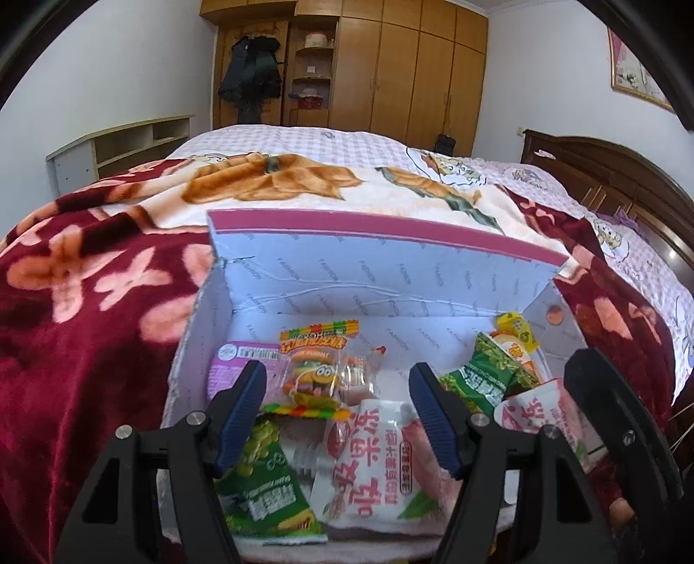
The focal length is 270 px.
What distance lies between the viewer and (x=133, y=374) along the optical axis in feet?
0.451

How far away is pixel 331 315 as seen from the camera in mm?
208

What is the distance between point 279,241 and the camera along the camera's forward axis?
15.7 centimetres

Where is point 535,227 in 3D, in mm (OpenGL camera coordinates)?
(465, 161, -475)

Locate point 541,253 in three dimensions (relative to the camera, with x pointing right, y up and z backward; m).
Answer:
(0.163, 0.034, -0.162)

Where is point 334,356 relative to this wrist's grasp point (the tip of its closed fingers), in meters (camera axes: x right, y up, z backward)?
(0.000, 0.004, -0.003)

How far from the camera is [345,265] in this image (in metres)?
0.175

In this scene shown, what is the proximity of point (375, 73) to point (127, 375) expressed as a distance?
2.926 m

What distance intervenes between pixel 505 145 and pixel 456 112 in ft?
2.320

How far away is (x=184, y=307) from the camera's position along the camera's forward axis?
0.195 m

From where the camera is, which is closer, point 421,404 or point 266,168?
point 421,404

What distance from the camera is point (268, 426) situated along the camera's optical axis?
115mm

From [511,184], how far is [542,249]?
0.880 metres

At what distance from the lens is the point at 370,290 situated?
7.69 inches

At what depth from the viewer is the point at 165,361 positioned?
6.14 inches

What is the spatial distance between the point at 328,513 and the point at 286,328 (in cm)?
13.2

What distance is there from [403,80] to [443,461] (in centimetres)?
299.2

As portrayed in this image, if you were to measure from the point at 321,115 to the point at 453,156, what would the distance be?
1520 mm

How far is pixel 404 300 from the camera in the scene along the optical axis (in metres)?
0.205

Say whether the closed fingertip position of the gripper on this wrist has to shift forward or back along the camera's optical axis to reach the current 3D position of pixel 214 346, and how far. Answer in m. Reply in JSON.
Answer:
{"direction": "forward", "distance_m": 0.027}

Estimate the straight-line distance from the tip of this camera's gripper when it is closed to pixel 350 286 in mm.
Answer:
74

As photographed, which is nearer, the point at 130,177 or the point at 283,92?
the point at 130,177

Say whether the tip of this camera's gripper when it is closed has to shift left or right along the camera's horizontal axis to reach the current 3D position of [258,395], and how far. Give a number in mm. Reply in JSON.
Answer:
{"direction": "left", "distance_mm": 33}

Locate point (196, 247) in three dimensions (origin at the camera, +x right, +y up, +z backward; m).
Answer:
(-0.147, 0.052, -0.252)

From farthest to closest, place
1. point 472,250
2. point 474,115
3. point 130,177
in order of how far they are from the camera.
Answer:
point 474,115, point 130,177, point 472,250

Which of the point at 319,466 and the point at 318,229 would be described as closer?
the point at 319,466

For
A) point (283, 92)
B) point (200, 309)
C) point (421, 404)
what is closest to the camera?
point (421, 404)
